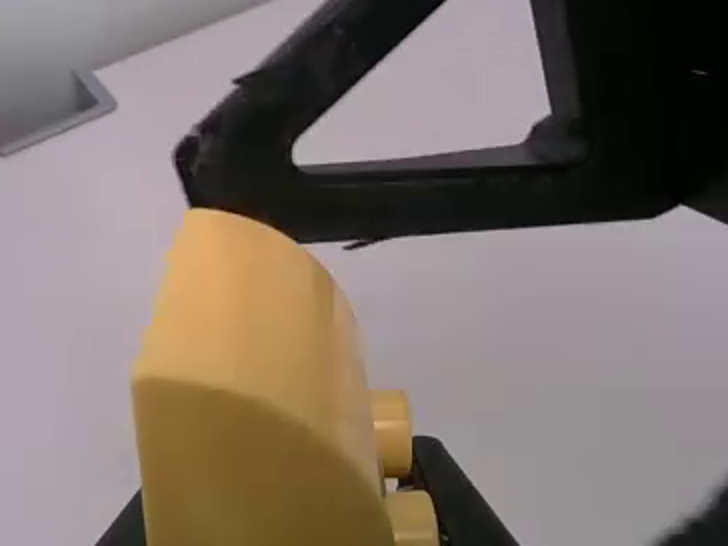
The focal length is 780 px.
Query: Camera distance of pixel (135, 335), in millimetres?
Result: Somewhere near 287 millimetres.
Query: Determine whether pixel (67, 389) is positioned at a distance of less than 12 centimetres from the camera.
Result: no
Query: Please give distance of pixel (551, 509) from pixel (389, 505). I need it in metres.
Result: Approximately 0.204 metres.
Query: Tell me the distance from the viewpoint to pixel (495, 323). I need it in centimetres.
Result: About 30.7 centimetres.
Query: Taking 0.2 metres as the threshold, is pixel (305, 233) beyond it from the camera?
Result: no
